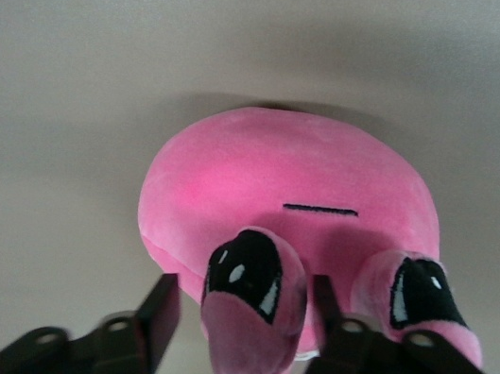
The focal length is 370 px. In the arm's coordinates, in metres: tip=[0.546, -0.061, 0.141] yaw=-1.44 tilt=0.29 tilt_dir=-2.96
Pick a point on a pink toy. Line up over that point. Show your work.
Pink toy: at (263, 198)
Spot straight below the gripper: (251, 175)
Error right in the image ≈ 0.009 m
Error up in the image ≈ 0.040 m (measured in the arm's xy plane; from this camera angle, the point appears below the landing spot)
Image right, in the arm's axes = (cos(yaw), sin(yaw)) = (cos(-1.44), sin(-1.44)) = (0.130, -0.991)
Image up, in the arm's axes = (-sin(yaw), cos(yaw)) = (0.991, 0.130)
Move = error right × image right + error up × image up = 0.009 × (0.130, -0.991) + 0.040 × (0.991, 0.130) = (0.041, -0.004) m
Goal = tip + move = (0.546, -0.061) + (0.041, -0.004) = (0.587, -0.065) m
Length of the move = √(0.041² + (-0.004)²) = 0.041 m
Already lined up (within 0.02 m)? 0.041 ≥ 0.02, so no
